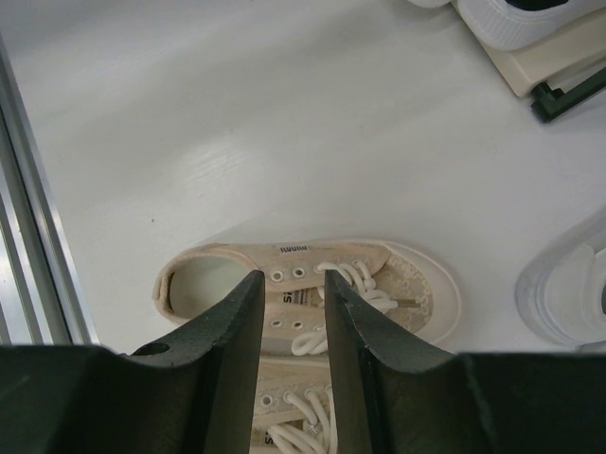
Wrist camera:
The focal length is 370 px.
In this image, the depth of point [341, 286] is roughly 12.3 cm.
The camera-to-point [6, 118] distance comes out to 40.2 cm.
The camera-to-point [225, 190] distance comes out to 36.0 cm.
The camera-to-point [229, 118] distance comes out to 37.4 cm.
